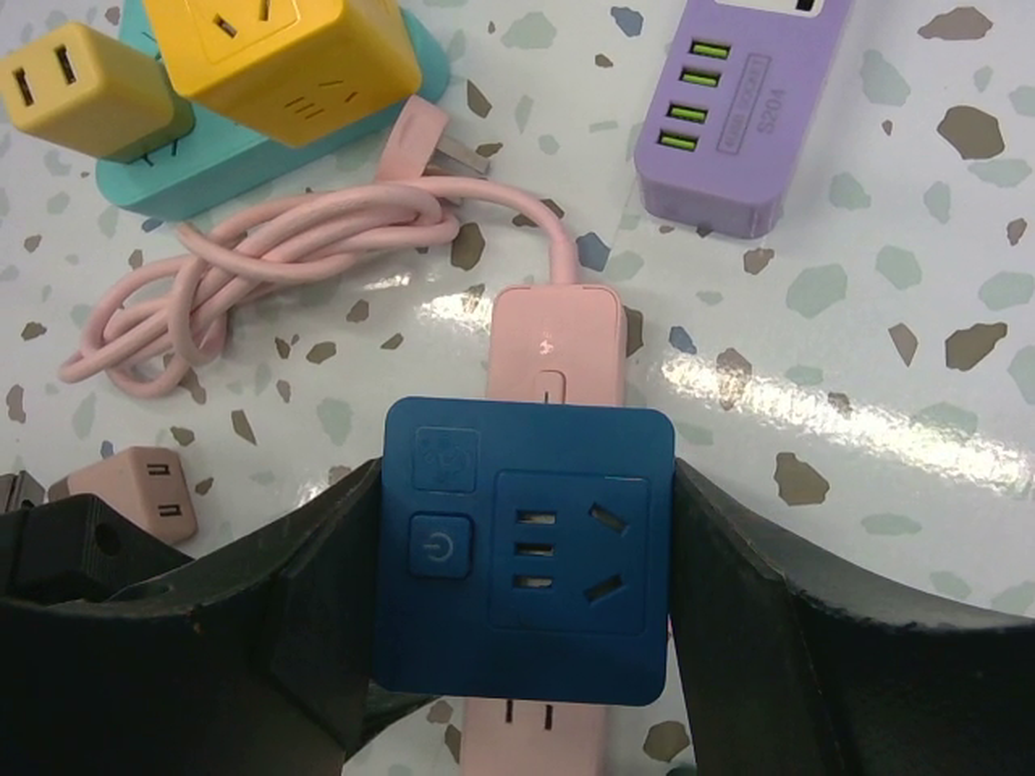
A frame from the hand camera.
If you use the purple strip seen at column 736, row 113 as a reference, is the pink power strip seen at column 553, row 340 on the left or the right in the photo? left
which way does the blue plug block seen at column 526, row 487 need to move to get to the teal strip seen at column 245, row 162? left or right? left
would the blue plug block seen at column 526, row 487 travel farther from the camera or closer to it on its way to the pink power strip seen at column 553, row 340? farther
